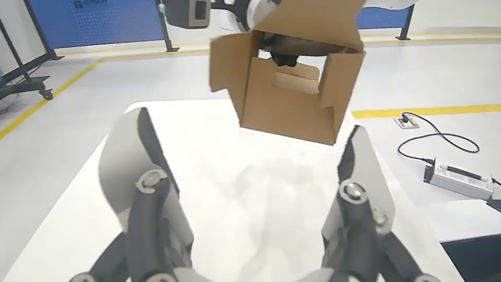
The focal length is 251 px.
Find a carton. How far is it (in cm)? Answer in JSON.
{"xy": [292, 93], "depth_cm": 19.4}
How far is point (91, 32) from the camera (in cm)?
294.8
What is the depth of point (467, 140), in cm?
145.0
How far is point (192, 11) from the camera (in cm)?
22.9
